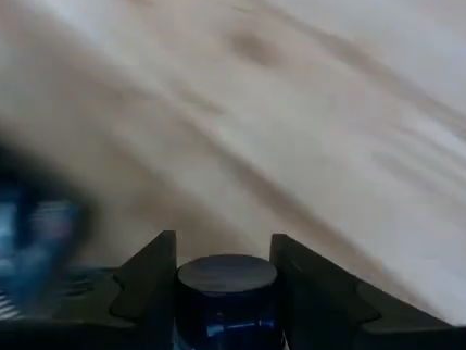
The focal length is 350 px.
jaw tip to the dark blue tube distance (inches): 1.2
